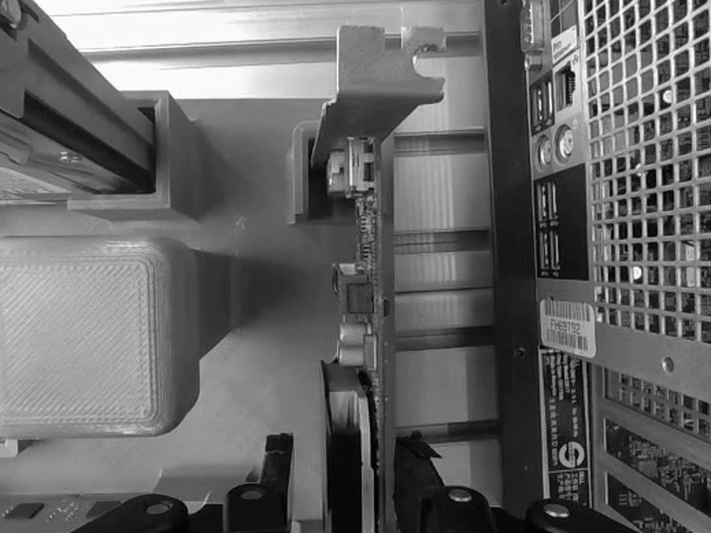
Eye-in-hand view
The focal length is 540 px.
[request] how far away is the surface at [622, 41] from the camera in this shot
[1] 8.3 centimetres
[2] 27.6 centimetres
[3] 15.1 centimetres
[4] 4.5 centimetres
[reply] 3
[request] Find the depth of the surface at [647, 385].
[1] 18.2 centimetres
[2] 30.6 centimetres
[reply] 1
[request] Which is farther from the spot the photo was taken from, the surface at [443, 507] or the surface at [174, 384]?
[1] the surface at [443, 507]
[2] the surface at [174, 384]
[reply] 1
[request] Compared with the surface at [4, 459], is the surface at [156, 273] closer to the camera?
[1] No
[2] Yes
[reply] 2
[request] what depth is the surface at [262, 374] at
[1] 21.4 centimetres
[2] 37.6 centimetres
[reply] 1
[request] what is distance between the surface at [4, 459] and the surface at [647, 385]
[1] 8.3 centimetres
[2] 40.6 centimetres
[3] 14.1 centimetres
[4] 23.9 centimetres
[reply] 4
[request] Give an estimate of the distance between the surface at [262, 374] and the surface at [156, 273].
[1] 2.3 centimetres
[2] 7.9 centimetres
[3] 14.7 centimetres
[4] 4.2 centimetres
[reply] 3
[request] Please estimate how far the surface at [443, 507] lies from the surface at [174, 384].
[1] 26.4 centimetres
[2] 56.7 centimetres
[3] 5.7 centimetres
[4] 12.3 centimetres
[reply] 3
